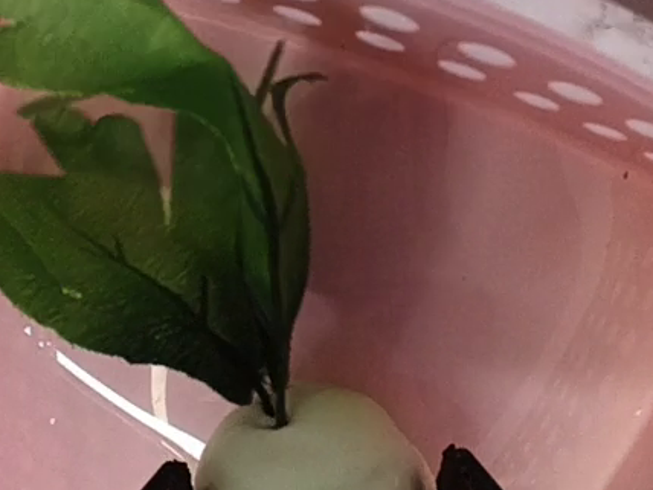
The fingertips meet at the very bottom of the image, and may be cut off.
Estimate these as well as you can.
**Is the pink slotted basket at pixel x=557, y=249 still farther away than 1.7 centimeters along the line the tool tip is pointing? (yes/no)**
Yes.

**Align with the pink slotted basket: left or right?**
right

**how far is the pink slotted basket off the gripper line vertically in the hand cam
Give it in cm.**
up by 3.4

